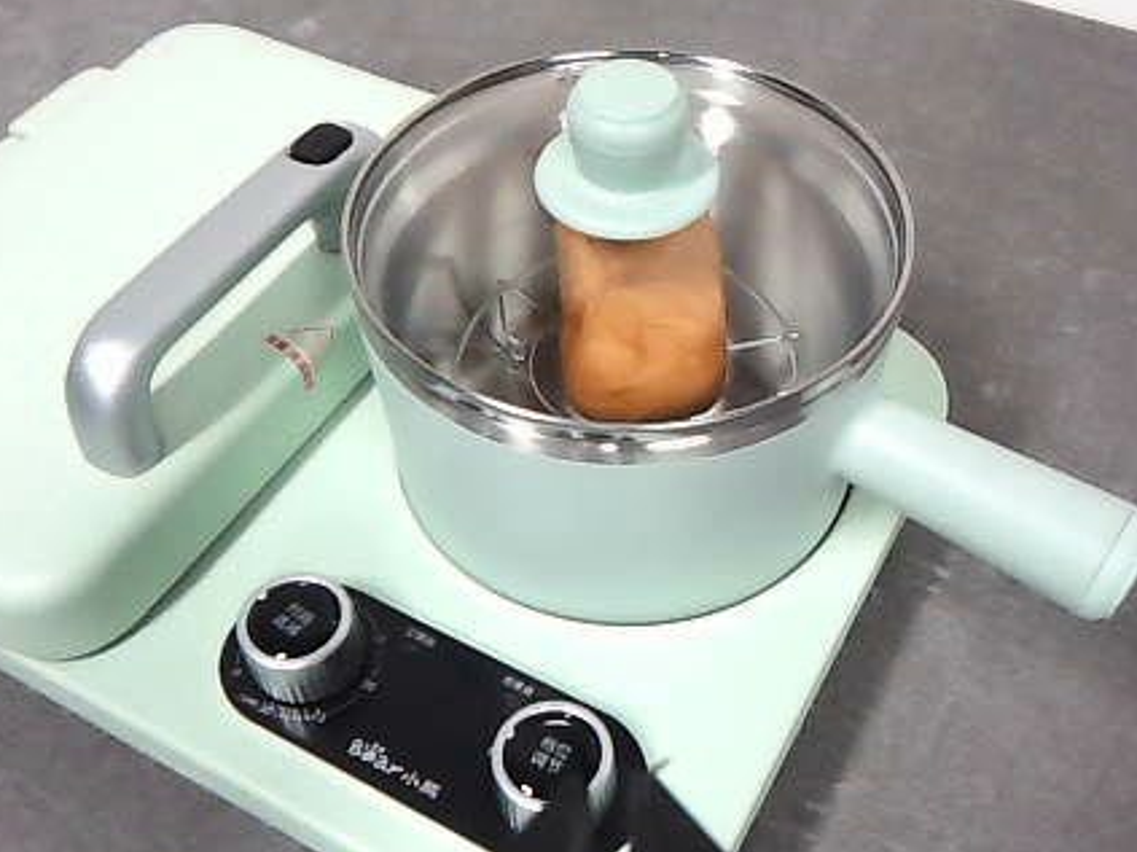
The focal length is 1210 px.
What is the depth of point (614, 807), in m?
0.330
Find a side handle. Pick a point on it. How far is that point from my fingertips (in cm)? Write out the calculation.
Where the fingertips would meet: pixel (614, 819), depth ≈ 12.3 cm
Side handle: pixel (299, 184), depth ≈ 37.8 cm
Forward = object depth - fingertip depth = 37.8 - 12.3 = 25.5 cm
Right of the fingertips ≈ -9.6 cm
Down from the fingertips ≈ -13.7 cm
Straight-line distance = √(forward² + right² + down²) = √(25.5² + (-9.6)² + (-13.7)²) = 30.5 cm
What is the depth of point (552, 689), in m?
0.353
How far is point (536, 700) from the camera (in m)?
0.350
